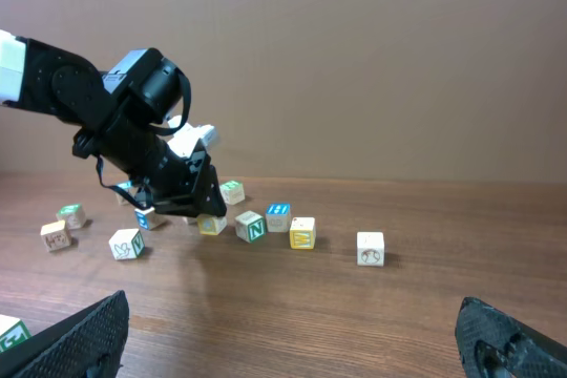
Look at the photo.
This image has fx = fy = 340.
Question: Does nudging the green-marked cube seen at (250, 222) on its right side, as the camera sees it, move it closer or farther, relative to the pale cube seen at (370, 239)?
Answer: Farther

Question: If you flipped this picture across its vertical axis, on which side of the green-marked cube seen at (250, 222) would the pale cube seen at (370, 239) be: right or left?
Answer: Left

